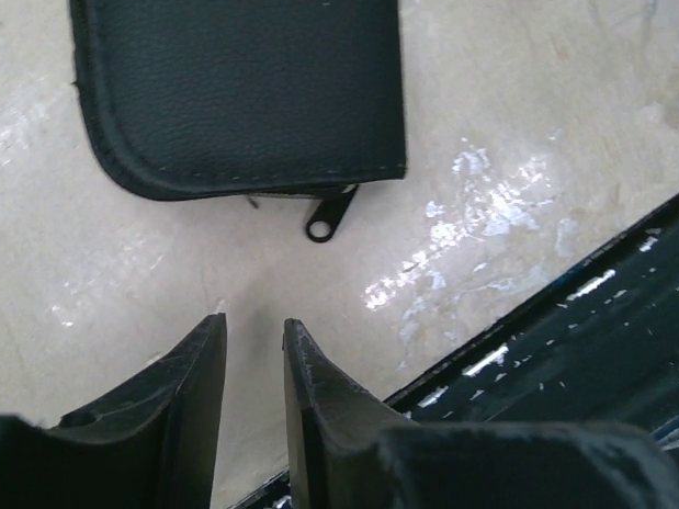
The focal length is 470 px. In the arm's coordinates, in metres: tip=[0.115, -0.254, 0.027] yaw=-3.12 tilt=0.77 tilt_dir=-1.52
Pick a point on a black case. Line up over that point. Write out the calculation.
Black case: at (238, 80)
Spot straight below the gripper: (257, 314)
Offset right in the image ≈ -0.003 m
Offset up in the image ≈ 0.072 m
Image right, in the arm's axes = (cos(yaw), sin(yaw)) = (cos(-3.12), sin(-3.12)) = (-1.000, -0.022)
Image up, in the arm's axes = (-sin(yaw), cos(yaw)) = (0.022, -1.000)
Move = offset right × image right + offset up × image up = -0.003 × (-1.000, -0.022) + 0.072 × (0.022, -1.000) = (0.005, -0.072) m
Target = tip + move = (0.115, -0.254) + (0.005, -0.072) = (0.120, -0.326) m
Distance to move = √(0.005² + (-0.072)²) = 0.072 m
Lined up before the move (within 0.02 m)? 0.072 ≥ 0.02, so no
